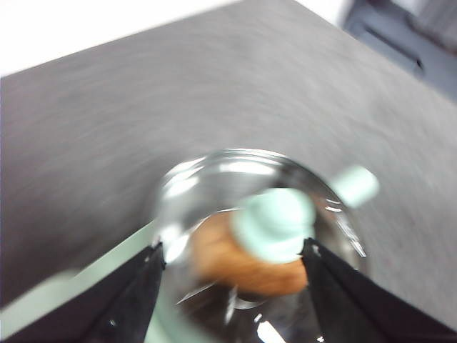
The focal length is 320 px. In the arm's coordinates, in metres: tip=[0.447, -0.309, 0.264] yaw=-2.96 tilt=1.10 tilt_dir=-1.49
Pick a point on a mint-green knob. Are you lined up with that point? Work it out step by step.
Mint-green knob: pixel (273, 221)
Going straight down, the gripper lands at: (203, 326)
Offset right in the picture ≈ 0.031 m
Offset up in the picture ≈ 0.044 m
Picture right, in the arm's axes = (cos(yaw), sin(yaw)) = (cos(-2.96), sin(-2.96)) = (-0.984, -0.181)
Picture up, in the arm's axes = (-sin(yaw), cos(yaw)) = (0.181, -0.984)
Move = offset right × picture right + offset up × picture up = 0.031 × (-0.984, -0.181) + 0.044 × (0.181, -0.984) = (-0.023, -0.049) m
Goal = tip + move = (0.447, -0.309) + (-0.023, -0.049) = (0.424, -0.358) m
Distance to move = √((-0.023)² + (-0.049)²) = 0.054 m
Lined up (within 0.02 m)? 0.054 ≥ 0.02, so no
